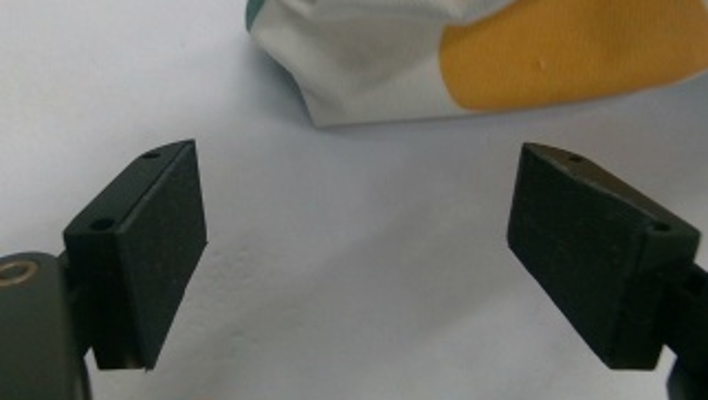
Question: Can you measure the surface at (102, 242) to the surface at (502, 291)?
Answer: 13 cm.

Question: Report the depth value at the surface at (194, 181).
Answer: 10 cm.

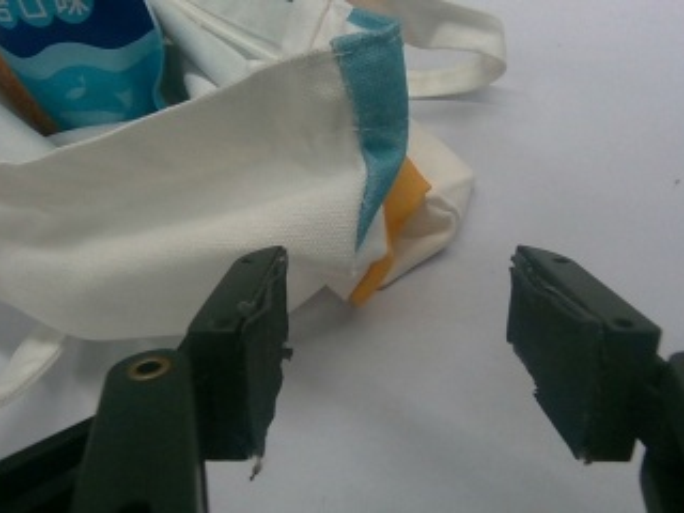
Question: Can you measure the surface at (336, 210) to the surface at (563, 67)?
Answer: 22 cm.

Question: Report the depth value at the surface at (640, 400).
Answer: 7 cm.

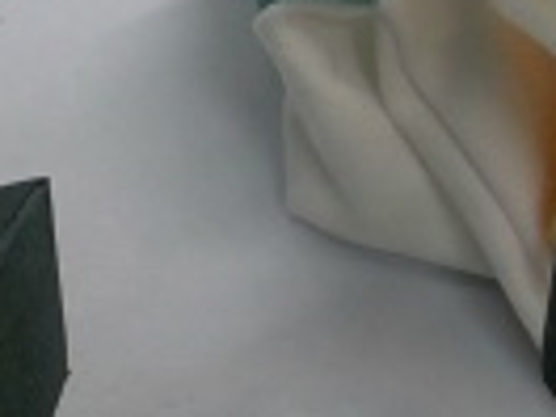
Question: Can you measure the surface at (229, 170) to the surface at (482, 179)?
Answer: 5 cm.

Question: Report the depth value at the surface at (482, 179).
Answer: 14 cm.

